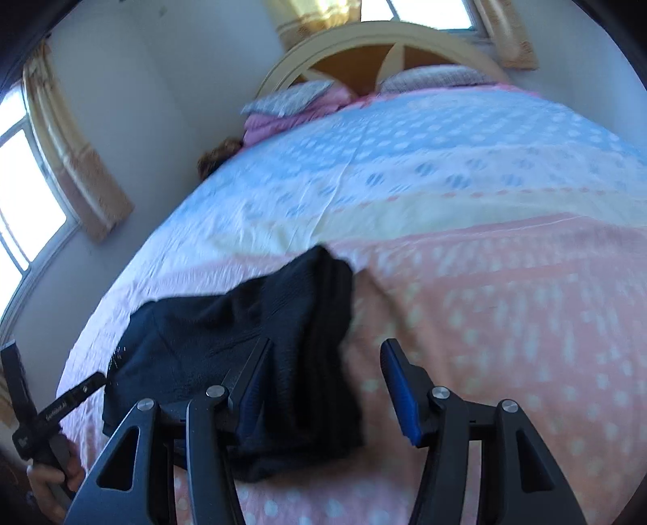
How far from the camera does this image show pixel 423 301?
0.493 feet

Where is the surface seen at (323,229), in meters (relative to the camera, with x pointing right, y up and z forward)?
(-0.003, 0.053, 0.263)

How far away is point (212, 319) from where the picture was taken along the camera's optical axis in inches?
6.75

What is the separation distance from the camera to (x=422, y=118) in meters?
0.477

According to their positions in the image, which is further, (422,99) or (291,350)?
(422,99)

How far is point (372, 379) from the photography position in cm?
12.5

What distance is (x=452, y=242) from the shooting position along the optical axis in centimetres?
18.0

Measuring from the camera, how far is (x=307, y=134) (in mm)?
750

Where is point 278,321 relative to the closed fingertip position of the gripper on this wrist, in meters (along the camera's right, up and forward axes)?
(-0.027, 0.013, 0.003)

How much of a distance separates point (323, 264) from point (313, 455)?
0.106 metres

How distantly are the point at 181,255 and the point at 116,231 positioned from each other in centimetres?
127.8

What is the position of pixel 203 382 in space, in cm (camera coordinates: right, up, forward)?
(-8.2, -6.9, 14.1)

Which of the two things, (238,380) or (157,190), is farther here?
(157,190)

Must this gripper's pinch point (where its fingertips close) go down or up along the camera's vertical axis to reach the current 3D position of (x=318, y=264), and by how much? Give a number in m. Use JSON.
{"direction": "up", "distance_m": 0.045}

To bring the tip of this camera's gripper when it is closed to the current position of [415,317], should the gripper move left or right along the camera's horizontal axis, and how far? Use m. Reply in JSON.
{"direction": "right", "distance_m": 0.053}

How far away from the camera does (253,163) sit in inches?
27.75

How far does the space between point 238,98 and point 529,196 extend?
73.46 inches

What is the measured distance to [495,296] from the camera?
0.426 ft

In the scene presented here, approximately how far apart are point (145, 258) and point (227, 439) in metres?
0.618

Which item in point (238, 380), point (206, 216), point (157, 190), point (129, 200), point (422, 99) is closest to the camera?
point (238, 380)

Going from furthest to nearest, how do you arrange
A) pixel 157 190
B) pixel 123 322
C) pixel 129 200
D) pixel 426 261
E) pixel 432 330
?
pixel 157 190
pixel 129 200
pixel 123 322
pixel 426 261
pixel 432 330

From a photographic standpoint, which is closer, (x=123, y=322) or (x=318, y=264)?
(x=318, y=264)

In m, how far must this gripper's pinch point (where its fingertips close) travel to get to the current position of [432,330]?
0.060

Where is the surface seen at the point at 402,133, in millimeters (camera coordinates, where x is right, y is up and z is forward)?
(156, 298, 430)

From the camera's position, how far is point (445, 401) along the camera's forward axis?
6.7 cm

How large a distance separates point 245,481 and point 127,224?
5.479 feet

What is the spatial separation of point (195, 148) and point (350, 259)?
2.085m
